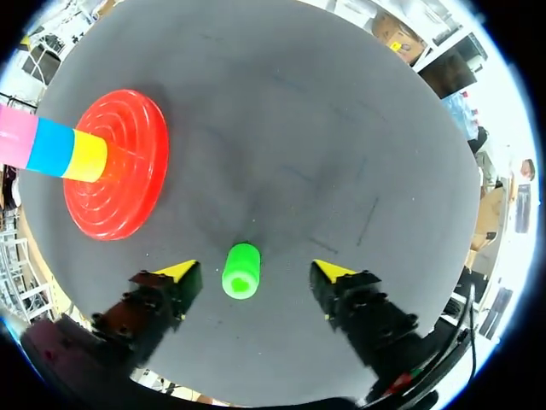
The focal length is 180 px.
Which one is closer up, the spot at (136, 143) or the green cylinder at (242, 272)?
the green cylinder at (242, 272)
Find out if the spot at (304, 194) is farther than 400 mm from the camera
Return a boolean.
false
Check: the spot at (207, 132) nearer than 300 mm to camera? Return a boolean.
true
